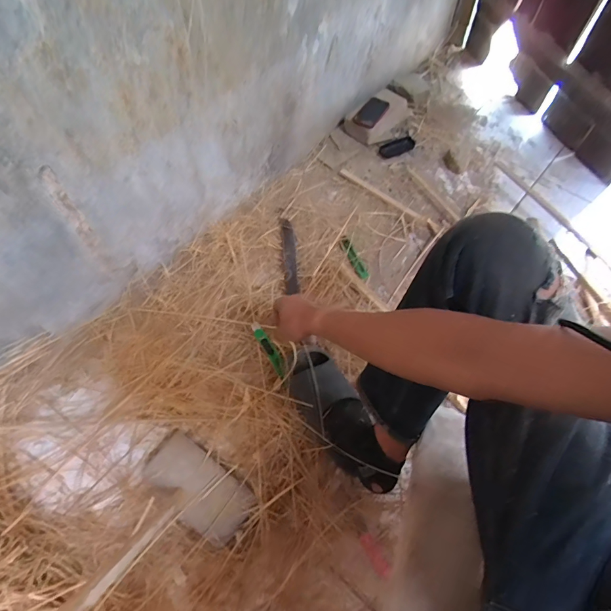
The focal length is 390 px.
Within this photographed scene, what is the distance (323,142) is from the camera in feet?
4.04

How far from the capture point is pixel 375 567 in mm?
704

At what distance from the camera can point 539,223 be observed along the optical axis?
3.574ft

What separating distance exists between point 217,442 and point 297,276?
43.6 centimetres

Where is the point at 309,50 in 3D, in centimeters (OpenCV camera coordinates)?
(0.9, -64.6, 98.8)

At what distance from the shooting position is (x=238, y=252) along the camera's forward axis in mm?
1022

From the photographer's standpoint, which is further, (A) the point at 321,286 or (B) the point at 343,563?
(A) the point at 321,286

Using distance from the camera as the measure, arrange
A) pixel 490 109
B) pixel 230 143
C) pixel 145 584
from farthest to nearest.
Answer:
pixel 490 109 → pixel 230 143 → pixel 145 584

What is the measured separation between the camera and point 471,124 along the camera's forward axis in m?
1.30

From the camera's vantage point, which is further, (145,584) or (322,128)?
(322,128)

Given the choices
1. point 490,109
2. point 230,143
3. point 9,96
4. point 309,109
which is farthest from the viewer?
point 490,109

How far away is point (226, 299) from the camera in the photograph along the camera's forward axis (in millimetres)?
906

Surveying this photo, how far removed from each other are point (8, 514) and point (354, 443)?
2.134 feet

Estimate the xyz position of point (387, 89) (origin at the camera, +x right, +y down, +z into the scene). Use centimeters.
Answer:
(26.9, -70.7, 127.6)

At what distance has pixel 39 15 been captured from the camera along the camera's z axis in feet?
1.75

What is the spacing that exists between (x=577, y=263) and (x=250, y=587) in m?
1.06

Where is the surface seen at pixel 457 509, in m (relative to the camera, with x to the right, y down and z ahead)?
(0.219, 0.295, 0.563)

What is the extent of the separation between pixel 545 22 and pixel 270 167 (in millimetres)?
896

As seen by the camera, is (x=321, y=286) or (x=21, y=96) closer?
(x=21, y=96)

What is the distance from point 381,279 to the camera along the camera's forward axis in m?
1.01

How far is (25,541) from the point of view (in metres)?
0.68

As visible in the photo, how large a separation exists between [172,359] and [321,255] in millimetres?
444

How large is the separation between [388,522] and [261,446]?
0.907 feet
